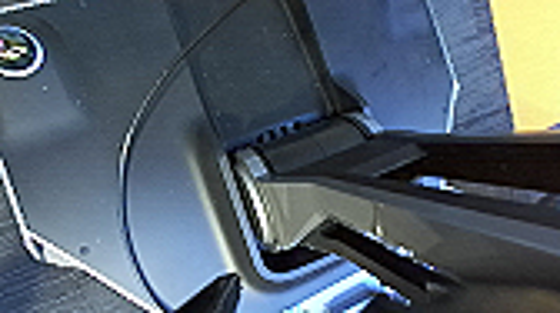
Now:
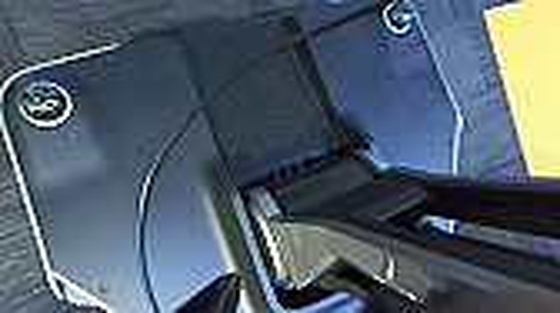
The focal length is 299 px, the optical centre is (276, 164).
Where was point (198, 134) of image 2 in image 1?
[183, 93]
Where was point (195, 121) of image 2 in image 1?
[180, 78]
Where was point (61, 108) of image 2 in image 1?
[31, 57]
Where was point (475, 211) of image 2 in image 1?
[472, 171]
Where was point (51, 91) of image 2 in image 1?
[18, 37]
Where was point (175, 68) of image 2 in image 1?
[157, 18]
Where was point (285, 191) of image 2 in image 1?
[273, 153]
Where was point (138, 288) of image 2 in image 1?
[121, 253]
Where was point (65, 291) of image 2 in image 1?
[43, 252]
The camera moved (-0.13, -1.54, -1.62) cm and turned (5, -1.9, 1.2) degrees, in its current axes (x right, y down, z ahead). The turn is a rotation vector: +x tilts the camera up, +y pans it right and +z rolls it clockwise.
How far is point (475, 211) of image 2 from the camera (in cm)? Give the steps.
Same point in image 1: (472, 171)
Lens distortion: small
Without the rotation = (472, 171) rotated by (-5, 1.9, -1.2) degrees = (488, 193)
Disparity in y = 193 - 211 = -18 px
Pixels from centre = 193 - 164 = 29 px
Depth = (focal length × move down - pixels from centre × move ahead) / disparity = (299 × (-1.54) - 29 × (-1.62)) / (-18) = (-460.46 - (-46.98)) / (-18) = -413.48 / (-18) = 23.0 cm
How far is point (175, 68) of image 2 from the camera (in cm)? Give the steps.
Same point in image 1: (157, 18)
Lens distortion: small
Without the rotation = (157, 18) rotated by (-5, 1.9, -1.2) degrees = (170, 53)
Disparity in y = 53 - 68 = -15 px
Pixels from centre = 53 - 164 = -111 px
Depth = (focal length × move down - pixels from centre × move ahead) / disparity = (299 × (-1.54) - (-111) × (-1.62)) / (-15) = (-460.46 - 179.82) / (-15) = -640.28 / (-15) = 42.7 cm
